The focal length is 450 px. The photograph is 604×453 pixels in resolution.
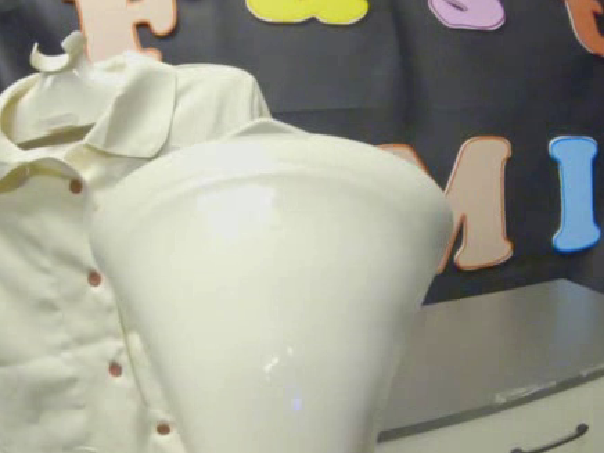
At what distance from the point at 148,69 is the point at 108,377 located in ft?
1.147

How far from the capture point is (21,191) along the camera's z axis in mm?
371

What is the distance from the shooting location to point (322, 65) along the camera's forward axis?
761mm

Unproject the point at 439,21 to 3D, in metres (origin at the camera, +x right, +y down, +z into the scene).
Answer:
(0.270, -0.486, 0.778)

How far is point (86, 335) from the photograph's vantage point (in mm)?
382

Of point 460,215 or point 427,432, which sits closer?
point 427,432

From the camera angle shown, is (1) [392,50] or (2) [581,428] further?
(1) [392,50]

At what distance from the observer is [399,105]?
2.578ft

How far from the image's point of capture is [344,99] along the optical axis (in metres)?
0.773

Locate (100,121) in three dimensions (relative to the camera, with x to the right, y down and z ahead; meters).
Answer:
(-0.186, -0.121, 0.380)

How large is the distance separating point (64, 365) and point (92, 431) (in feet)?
0.289

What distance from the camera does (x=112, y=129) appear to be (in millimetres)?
383

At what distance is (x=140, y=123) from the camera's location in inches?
15.51

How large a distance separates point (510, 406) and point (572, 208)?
679 mm

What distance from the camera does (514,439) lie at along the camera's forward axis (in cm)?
37.6

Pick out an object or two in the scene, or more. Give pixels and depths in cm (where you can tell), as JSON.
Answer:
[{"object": "cream button-up shirt", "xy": [27, 330], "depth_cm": 36.8}, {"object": "white cabinet", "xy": [546, 413], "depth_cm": 37.8}, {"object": "white hanger", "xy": [67, 65]}, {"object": "cream garment steamer", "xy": [269, 330], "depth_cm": 9.5}]

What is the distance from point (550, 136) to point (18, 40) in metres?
1.107

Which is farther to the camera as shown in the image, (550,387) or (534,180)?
(534,180)
